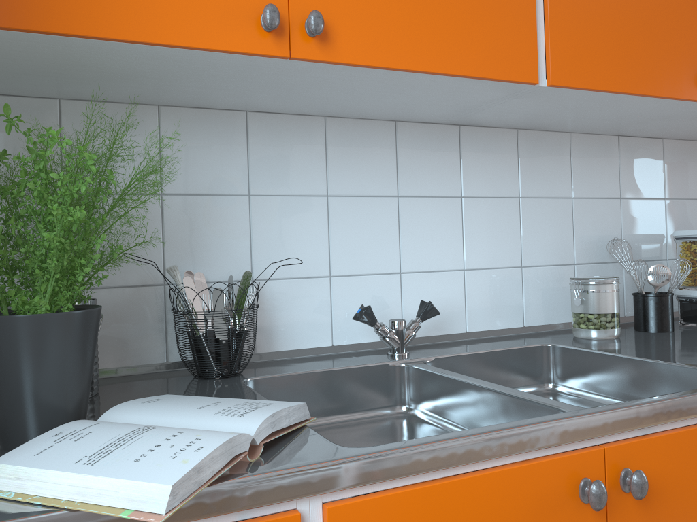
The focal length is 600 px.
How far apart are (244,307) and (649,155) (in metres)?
1.34

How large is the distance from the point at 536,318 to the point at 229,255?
2.83ft

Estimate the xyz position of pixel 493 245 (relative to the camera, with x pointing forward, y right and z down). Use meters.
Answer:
(1.58, 0.43, -0.02)

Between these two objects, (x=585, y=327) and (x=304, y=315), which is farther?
(x=585, y=327)

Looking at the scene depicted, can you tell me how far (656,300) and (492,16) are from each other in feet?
2.84

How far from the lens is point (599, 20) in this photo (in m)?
1.25

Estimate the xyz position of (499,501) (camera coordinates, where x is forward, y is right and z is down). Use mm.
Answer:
(748, 209, 307)

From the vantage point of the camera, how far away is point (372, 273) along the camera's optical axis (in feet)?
4.71

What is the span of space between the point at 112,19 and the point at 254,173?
0.50 metres

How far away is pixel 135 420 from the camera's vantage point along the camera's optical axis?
74cm

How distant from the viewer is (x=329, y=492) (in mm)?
657

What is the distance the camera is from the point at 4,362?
2.33 feet

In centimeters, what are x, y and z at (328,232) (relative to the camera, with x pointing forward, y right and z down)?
(140, 0, -5)

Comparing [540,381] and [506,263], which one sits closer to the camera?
[540,381]

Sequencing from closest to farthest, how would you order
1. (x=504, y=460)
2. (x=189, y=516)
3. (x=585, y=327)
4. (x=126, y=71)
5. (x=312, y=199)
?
(x=189, y=516)
(x=504, y=460)
(x=126, y=71)
(x=312, y=199)
(x=585, y=327)

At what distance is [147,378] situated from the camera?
1.16 meters

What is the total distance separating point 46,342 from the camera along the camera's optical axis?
2.35 ft

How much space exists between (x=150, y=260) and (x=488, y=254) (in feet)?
2.84

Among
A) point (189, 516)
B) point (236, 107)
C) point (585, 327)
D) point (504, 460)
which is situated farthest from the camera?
point (585, 327)

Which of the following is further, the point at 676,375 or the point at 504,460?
the point at 676,375

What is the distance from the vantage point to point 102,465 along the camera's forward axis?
589 millimetres

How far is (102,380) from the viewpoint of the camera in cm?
116

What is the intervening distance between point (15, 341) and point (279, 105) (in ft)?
2.50
